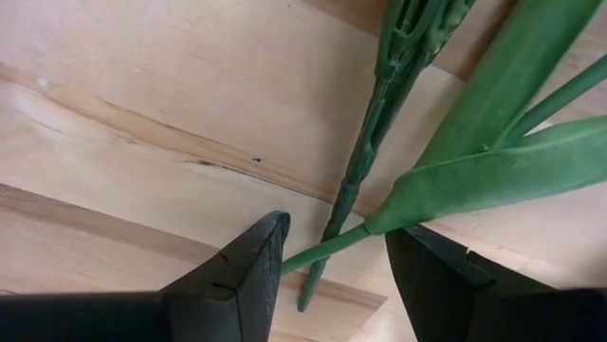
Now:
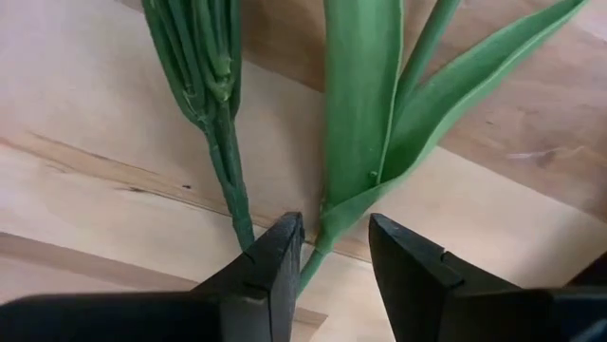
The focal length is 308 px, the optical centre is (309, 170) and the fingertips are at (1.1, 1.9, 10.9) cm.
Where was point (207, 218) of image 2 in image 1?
[274, 194]
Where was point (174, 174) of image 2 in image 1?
[245, 143]
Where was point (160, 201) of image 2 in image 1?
[226, 175]
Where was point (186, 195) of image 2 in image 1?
[255, 168]
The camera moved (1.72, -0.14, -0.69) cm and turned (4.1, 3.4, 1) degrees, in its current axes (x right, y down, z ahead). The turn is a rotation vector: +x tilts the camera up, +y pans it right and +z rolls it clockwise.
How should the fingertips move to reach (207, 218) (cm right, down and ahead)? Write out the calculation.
Match in image 1: (274, 194)
Lens distortion: small
Corrected for the turn = (274, 194) rotated by (-4.1, -3.4, -1) degrees = (256, 217)
Shift in x = 256 - 207 = 49 px
Pixels from centre = 256 - 309 = -53 px
Depth = (focal length * move right - pixels from centre * move ahead) / shift = (308 * 1.72 - (-53) * (-0.69)) / 49 = (529.76 - 36.57) / 49 = 493.19 / 49 = 10.1 cm
Right of the camera = (x - centre x) * depth / focal length = (207 - 309) * 10.1 / 308 = -3.3 cm
Down from the camera = (y - centre y) * depth / focal length = (218 - 170) * 10.1 / 308 = 1.6 cm
Offset = (right, down, depth) - fingertips = (-3.3, 1.6, 10.1) - (1.1, 1.9, 10.9) = (-4.4, -0.3, -0.8) cm
Is that point where the fingertips would close? maybe
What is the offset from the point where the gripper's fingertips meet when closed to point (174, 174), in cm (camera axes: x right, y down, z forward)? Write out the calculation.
Match in image 1: (245, 143)
Lens distortion: small
Corrected for the turn = (245, 143) rotated by (-4.1, -3.4, -1) degrees = (226, 166)
Shift in x = 226 - 174 = 52 px
Pixels from centre = 226 - 309 = -83 px
Depth = (focal length * move right - pixels from centre * move ahead) / shift = (308 * 1.72 - (-83) * (-0.69)) / 52 = (529.76 - 57.27) / 52 = 472.49 / 52 = 9.1 cm
Right of the camera = (x - centre x) * depth / focal length = (174 - 309) * 9.1 / 308 = -4.0 cm
Down from the camera = (y - centre y) * depth / focal length = (174 - 170) * 9.1 / 308 = 0.1 cm
Offset = (right, down, depth) - fingertips = (-4.0, 0.1, 9.1) - (1.1, 1.9, 10.9) = (-5.1, -1.8, -1.8) cm
Is that point where the fingertips would close? no
